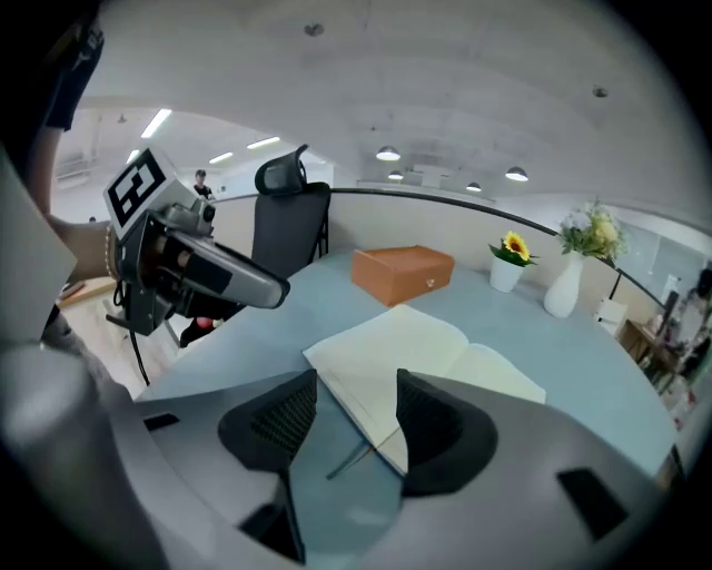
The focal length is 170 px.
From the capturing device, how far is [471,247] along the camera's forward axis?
594 millimetres

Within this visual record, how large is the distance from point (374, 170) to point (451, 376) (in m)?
5.90

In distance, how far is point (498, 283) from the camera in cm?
43.6

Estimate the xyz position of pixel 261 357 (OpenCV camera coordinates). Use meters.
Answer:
(-0.124, 0.091, 0.197)

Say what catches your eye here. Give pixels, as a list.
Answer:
- thin dark strand (352,461)

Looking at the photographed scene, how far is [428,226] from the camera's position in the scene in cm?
61.0

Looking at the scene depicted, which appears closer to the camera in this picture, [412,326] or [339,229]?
[412,326]

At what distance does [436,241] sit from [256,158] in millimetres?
6030

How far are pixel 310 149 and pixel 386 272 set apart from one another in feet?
13.74

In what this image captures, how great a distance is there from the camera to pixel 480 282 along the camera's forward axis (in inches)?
19.26

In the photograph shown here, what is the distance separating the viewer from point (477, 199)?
440.2 centimetres

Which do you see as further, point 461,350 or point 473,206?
point 473,206

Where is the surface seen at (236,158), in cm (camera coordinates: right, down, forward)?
(-387.5, -425.4, 396.2)

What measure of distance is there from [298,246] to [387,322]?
1.357 ft

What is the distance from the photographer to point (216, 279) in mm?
100

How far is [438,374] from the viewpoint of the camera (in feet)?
0.59

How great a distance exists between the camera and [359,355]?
0.21 m

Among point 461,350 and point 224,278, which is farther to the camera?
point 461,350
